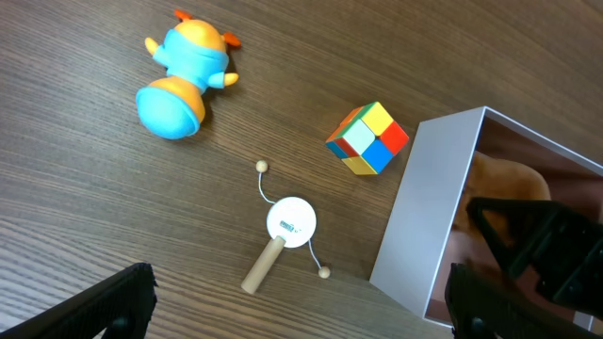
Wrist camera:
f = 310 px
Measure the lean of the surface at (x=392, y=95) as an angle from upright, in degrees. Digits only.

90

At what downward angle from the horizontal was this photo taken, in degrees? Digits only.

75

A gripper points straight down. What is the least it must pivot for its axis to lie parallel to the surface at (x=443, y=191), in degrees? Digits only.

4

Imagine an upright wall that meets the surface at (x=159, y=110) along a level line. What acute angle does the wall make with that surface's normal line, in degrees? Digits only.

24

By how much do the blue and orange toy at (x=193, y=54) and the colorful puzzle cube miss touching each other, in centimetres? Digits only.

10.0

